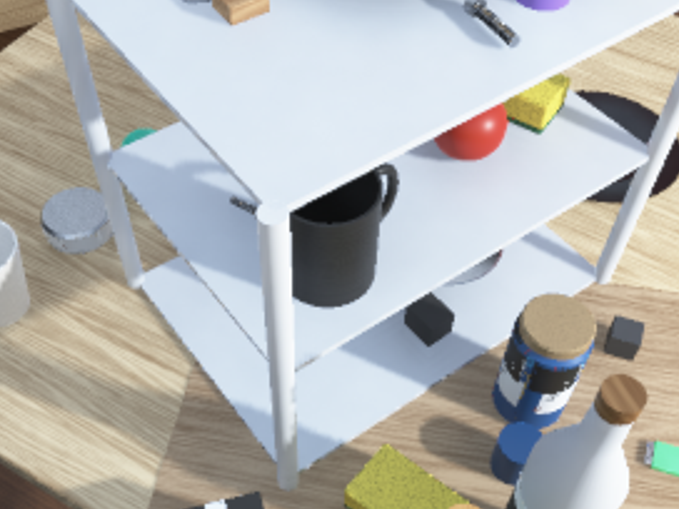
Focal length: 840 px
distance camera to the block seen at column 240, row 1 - 64.4 cm
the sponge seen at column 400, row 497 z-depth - 77.3 cm
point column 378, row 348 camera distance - 92.0 cm
